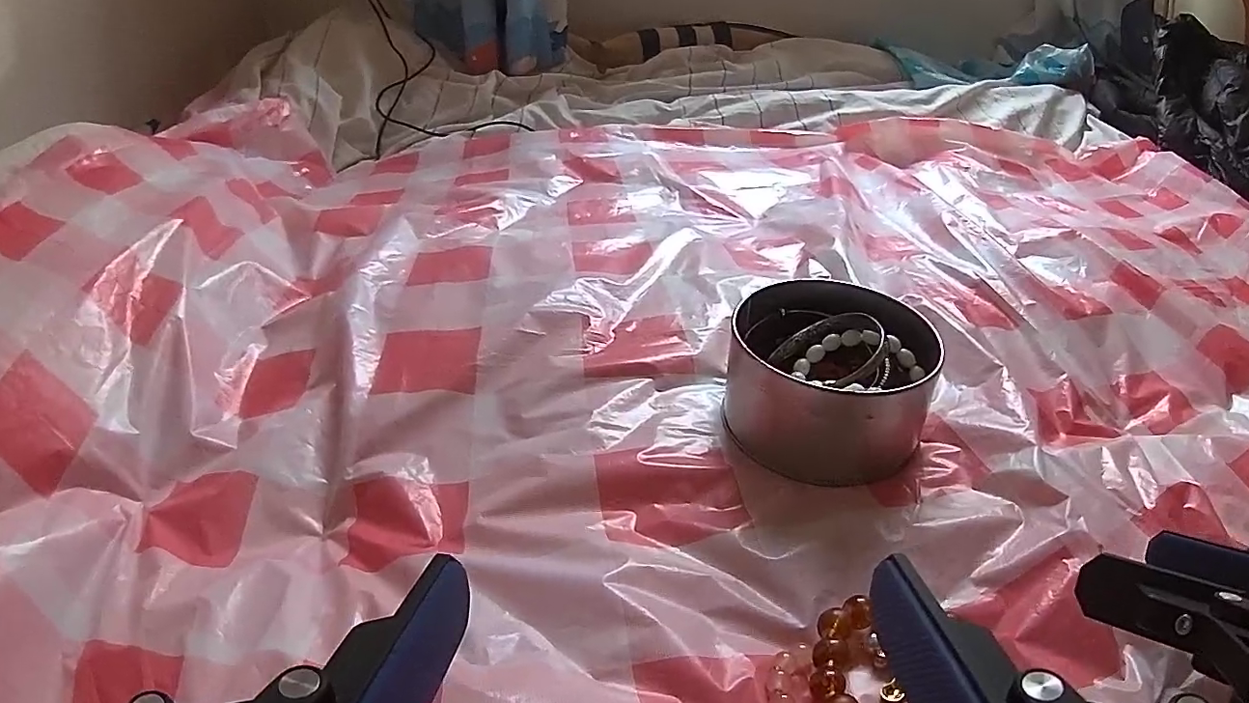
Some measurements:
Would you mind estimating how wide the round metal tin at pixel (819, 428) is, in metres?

0.089 m wide.

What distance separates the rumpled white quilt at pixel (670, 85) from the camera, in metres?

That's 0.825 m.

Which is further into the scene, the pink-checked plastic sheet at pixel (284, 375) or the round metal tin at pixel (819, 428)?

The pink-checked plastic sheet is further.

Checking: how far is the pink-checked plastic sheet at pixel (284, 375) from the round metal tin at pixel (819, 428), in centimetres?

Looks like 28.7 cm.

